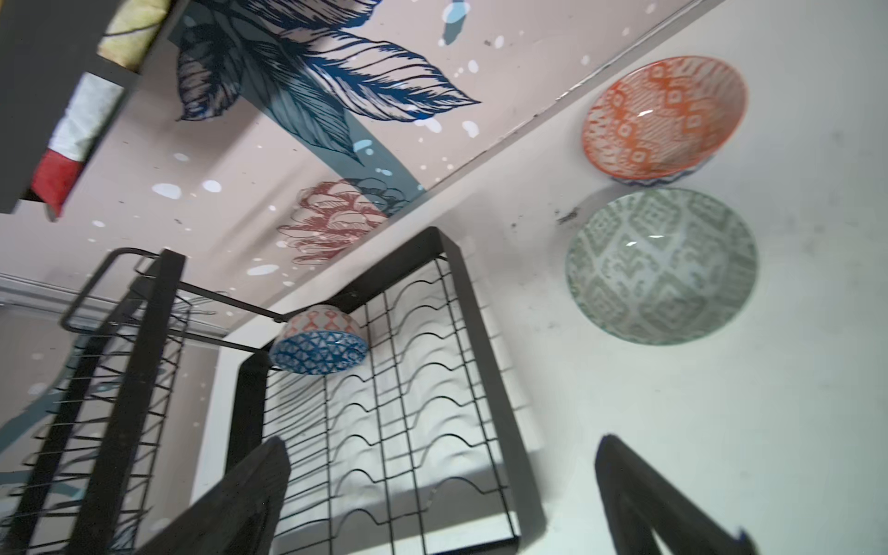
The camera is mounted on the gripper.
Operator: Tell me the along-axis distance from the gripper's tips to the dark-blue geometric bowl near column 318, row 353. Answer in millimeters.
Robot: 244
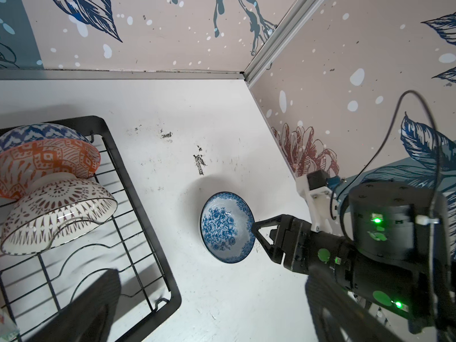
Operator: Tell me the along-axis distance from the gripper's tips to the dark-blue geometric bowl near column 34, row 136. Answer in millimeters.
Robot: 138
